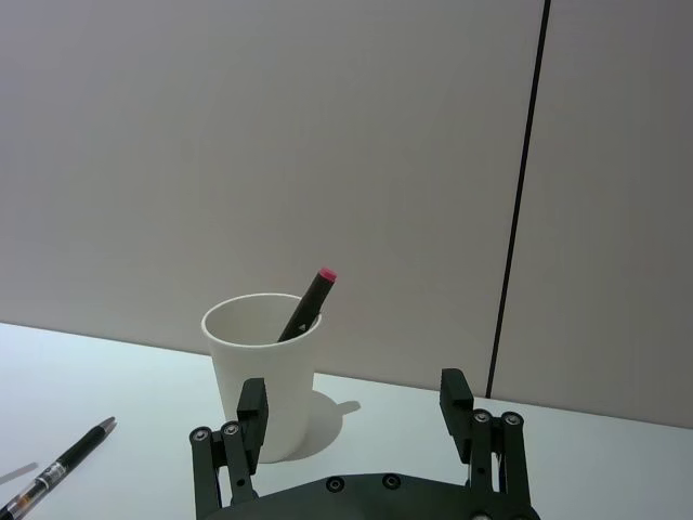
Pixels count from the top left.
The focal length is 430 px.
Compute the depth of the pen at <59, 471> in camera coordinates. Use centimeters. Answer: Approximately 31.6 cm.
Tell me the distance from the viewpoint to the spot at pixel <258, 69>. Use centimeters. Answer: Approximately 36.2 cm.
Report the point-to-point distance between the pen at <59, 471> and the spot at pixel <396, 362>. Use centimeters. Answer: Approximately 29.1 cm.
I need the actual distance from the spot at pixel <366, 397> to the spot at pixel <131, 342>, not the on-screen one. Use centimeters. Answer: Approximately 28.4 cm.
please estimate depth for the spot at pixel <263, 270>
Use centimeters. Answer: Approximately 42.3 cm.
How far into the scene is the spot at pixel <331, 338>, counting from the camera (centimeters)? Answer: Approximately 42.9 cm.
So how far away from us is the spot at pixel <131, 342> in this picture (centimeters)? Answer: Approximately 49.3 cm.
